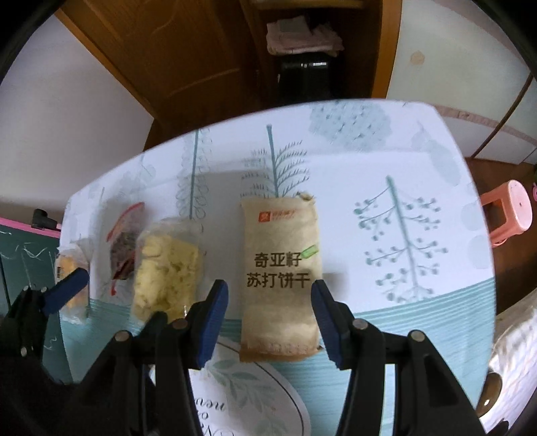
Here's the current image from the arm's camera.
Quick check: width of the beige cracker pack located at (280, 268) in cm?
5.4 cm
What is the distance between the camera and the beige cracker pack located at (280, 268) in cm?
14.1 cm
